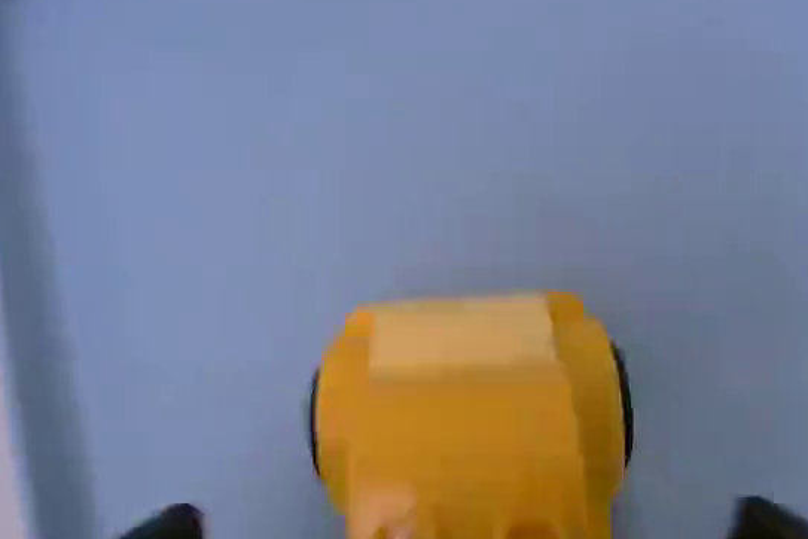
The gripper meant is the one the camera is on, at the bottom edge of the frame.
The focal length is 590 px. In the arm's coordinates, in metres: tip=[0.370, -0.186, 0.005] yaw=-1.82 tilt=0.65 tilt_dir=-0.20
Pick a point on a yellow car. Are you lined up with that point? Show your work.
Yellow car: pixel (469, 434)
Spot straight below the gripper: (470, 533)
Gap right in the picture ≈ 0.001 m
Gap up in the picture ≈ 0.016 m
Picture right, in the arm's axes = (cos(yaw), sin(yaw)) = (cos(-1.82), sin(-1.82)) = (-0.247, -0.969)
Picture up, in the arm's axes = (-sin(yaw), cos(yaw)) = (0.969, -0.247)
Move = gap right * picture right + gap up * picture up = 0.001 * (-0.247, -0.969) + 0.016 * (0.969, -0.247) = (0.015, -0.005) m
New position = tip + move = (0.370, -0.186) + (0.015, -0.005) = (0.385, -0.191) m
Length of the move = sqrt(0.015^2 + (-0.005)^2) = 0.016 m
Lined up (within 0.02 m)? 0.016 < 0.02, so yes
